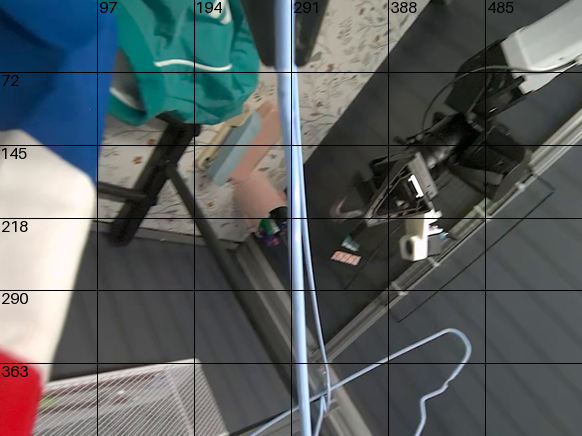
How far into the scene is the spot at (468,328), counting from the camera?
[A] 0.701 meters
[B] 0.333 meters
A
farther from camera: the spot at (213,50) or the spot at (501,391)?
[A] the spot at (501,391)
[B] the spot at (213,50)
A
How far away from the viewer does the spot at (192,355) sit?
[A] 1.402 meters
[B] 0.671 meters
B
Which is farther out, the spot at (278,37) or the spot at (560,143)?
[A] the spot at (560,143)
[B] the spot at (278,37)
A
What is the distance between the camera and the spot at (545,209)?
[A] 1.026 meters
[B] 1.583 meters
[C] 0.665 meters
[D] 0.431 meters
C
